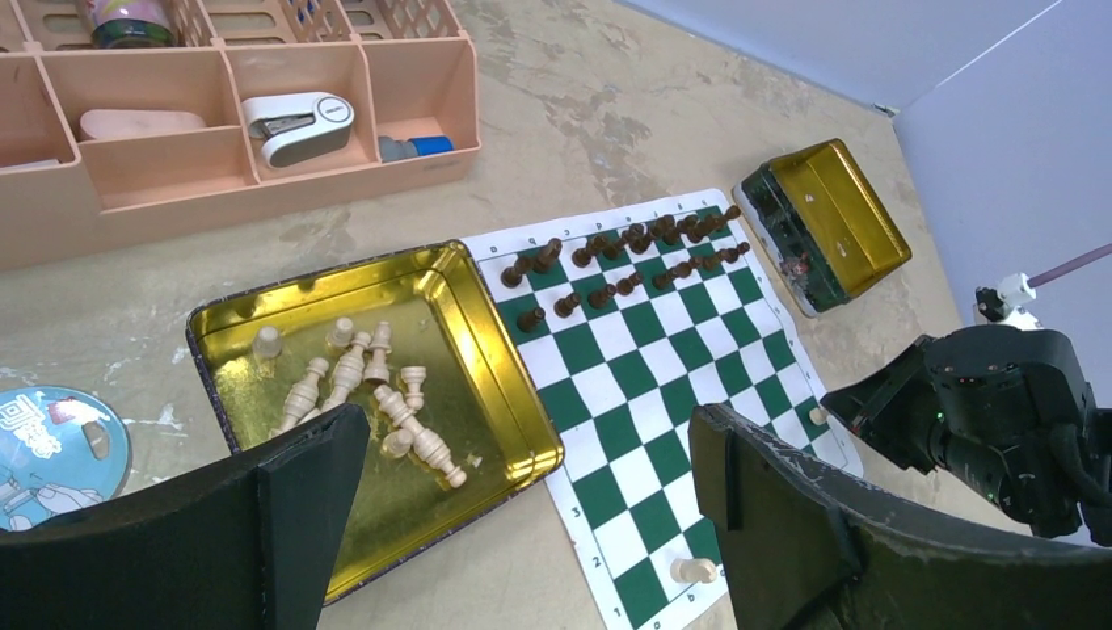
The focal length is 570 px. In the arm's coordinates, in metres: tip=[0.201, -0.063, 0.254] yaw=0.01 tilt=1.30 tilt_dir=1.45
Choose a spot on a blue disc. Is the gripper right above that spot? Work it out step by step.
Blue disc: pixel (63, 433)
Going straight down, the gripper lands at: (372, 511)
Error right in the image ≈ -0.161 m
Error up in the image ≈ 0.029 m
Image right, in the arm's axes = (cos(yaw), sin(yaw)) = (cos(0.01), sin(0.01)) = (1.000, 0.010)
Image up, in the arm's axes = (-sin(yaw), cos(yaw)) = (-0.010, 1.000)
Move = error right · image right + error up · image up = -0.161 · (1.000, 0.010) + 0.029 · (-0.010, 1.000) = (-0.161, 0.027) m
Goal = tip + move = (0.201, -0.063) + (-0.161, 0.027) = (0.040, -0.036) m
Length of the move = √((-0.161)² + 0.027²) = 0.163 m
Lined up (within 0.02 m)? 0.163 ≥ 0.02, so no
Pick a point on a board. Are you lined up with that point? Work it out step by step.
Board: pixel (693, 344)
Going straight down, the gripper lands at: (372, 511)
Error right in the image ≈ 0.263 m
Error up in the image ≈ 0.161 m
Image right, in the arm's axes = (cos(yaw), sin(yaw)) = (cos(0.01), sin(0.01)) = (1.000, 0.010)
Image up, in the arm's axes = (-sin(yaw), cos(yaw)) = (-0.010, 1.000)
Move = error right · image right + error up · image up = 0.263 · (1.000, 0.010) + 0.161 · (-0.010, 1.000) = (0.261, 0.164) m
Goal = tip + move = (0.201, -0.063) + (0.261, 0.164) = (0.462, 0.101) m
Length of the move = √(0.261² + 0.164²) = 0.308 m
Lined up (within 0.02 m)? 0.308 ≥ 0.02, so no
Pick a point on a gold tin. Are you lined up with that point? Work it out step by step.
Gold tin: pixel (415, 289)
Going straight down, the gripper lands at: (372, 511)
Error right in the image ≈ 0.007 m
Error up in the image ≈ 0.152 m
Image right, in the arm's axes = (cos(yaw), sin(yaw)) = (cos(0.01), sin(0.01)) = (1.000, 0.010)
Image up, in the arm's axes = (-sin(yaw), cos(yaw)) = (-0.010, 1.000)
Move = error right · image right + error up · image up = 0.007 · (1.000, 0.010) + 0.152 · (-0.010, 1.000) = (0.005, 0.152) m
Goal = tip + move = (0.201, -0.063) + (0.005, 0.152) = (0.206, 0.089) m
Length of the move = √(0.005² + 0.152²) = 0.152 m
Lined up (within 0.02 m)? 0.152 ≥ 0.02, so no
